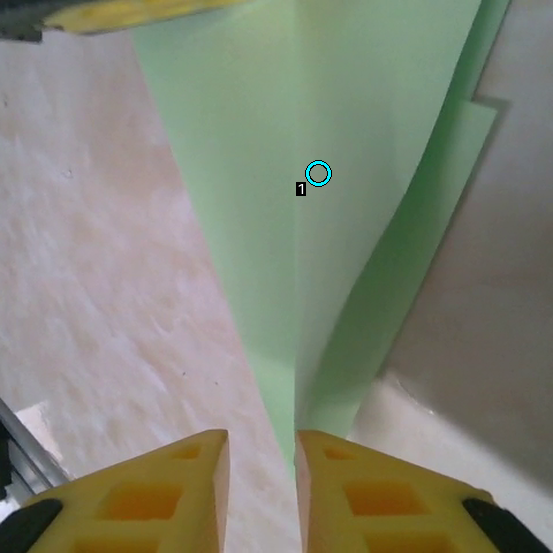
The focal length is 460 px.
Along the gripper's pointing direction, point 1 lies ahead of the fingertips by 3.6 cm.
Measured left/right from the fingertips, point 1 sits 1.3 cm right.
